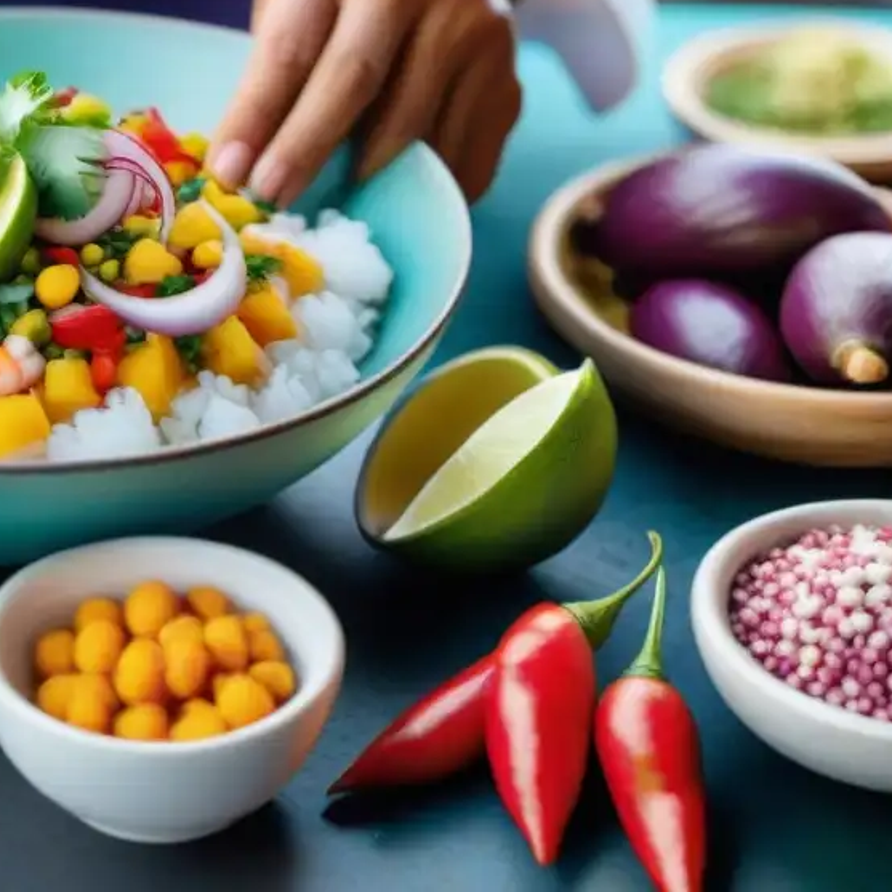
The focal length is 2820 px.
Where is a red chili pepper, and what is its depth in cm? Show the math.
Location: (550, 710)
Edge pixels: (537, 862), (650, 534)
Span in the image = √((650 - 537)² + (862 - 534)²) = 347 px
True span ≈ 8.8 cm
Depth = focal length × true span / span in the image = 2820 × 8.8 / 347 = 71.5 cm
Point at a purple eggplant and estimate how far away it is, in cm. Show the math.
Location: (731, 213)
Edge pixels: (596, 229), (875, 197)
Span in the image = √((875 - 596)² + (229 - 197)²) = 281 px
True span ≈ 8.9 cm
Depth = focal length × true span / span in the image = 2820 × 8.9 / 281 = 89.3 cm
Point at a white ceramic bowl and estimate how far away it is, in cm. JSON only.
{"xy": [156, 767], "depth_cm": 67.6}
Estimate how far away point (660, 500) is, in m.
0.84
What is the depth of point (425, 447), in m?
0.83
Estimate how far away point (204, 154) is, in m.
0.89
